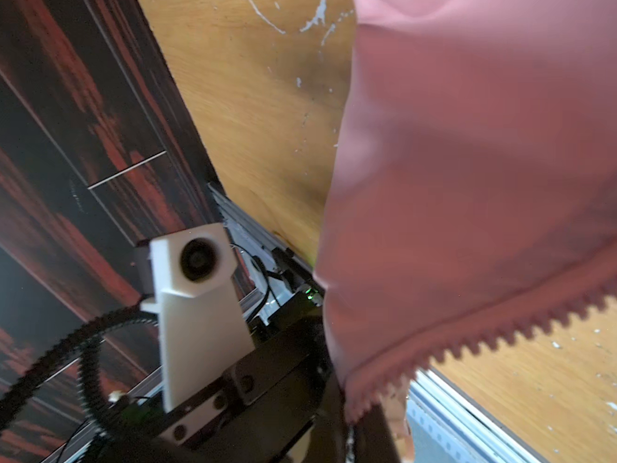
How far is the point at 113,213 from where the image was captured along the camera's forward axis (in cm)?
52.0

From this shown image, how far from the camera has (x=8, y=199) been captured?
1.445 ft

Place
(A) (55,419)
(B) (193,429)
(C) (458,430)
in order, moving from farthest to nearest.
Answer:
(A) (55,419)
(C) (458,430)
(B) (193,429)

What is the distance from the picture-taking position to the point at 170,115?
50.9 cm

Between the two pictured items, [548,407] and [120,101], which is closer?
[548,407]

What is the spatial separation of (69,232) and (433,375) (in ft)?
1.689

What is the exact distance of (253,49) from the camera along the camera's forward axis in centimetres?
22.7

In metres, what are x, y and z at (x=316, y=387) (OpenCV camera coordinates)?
(0.006, 0.083, 0.185)

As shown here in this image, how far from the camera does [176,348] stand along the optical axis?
0.558 feet

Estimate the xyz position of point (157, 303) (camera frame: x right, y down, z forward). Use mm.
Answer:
(-74, 33, 171)

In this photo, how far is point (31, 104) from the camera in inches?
16.28

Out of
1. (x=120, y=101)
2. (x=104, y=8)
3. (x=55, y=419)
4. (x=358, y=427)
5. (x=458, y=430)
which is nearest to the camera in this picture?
(x=358, y=427)

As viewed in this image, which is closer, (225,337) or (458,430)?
(225,337)

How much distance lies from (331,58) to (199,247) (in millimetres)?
120

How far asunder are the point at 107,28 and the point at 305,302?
413mm

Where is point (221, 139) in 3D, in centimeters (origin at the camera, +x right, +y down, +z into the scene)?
(-10.4, -10.7, 39.6)

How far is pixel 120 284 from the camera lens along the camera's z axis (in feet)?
1.875

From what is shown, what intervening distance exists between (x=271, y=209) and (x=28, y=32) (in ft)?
1.082

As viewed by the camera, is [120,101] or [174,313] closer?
[174,313]

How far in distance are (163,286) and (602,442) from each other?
0.801 ft

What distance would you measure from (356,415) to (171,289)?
11.7 centimetres

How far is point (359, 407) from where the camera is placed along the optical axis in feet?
0.245

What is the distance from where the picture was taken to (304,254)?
1.254 feet
